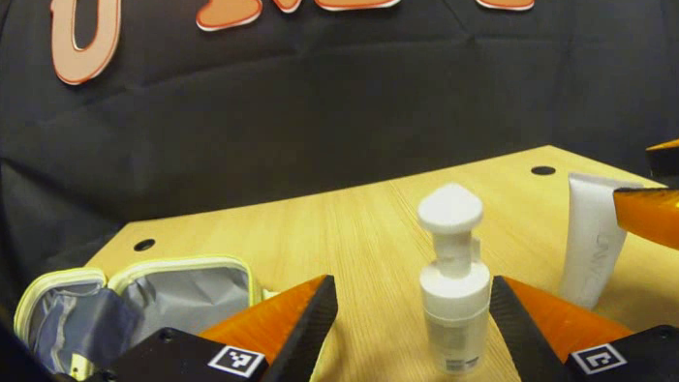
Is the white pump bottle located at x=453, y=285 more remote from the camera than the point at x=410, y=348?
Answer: No.
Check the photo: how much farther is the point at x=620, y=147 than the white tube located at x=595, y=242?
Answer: About 518 mm.
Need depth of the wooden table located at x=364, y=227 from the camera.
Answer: About 520 mm.
